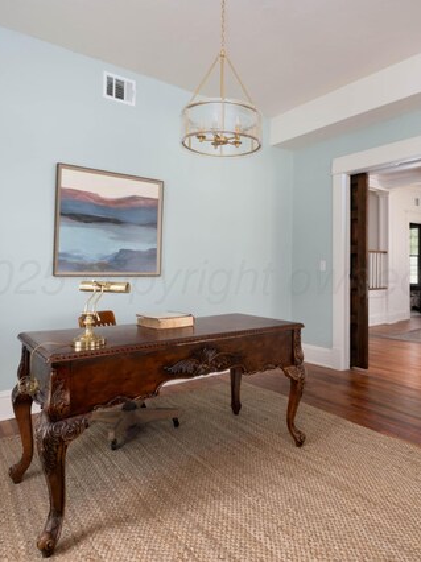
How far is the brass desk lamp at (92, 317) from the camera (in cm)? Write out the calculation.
Edges: (95, 280), (95, 350)
Physical size ≈ 32.1 cm
Size in pixels = 350 - 280 = 70 px
Focal length ≈ 370 px
Depth = focal length × physical size / size in pixels = 370 × 32.1 / 70 = 169.7 cm
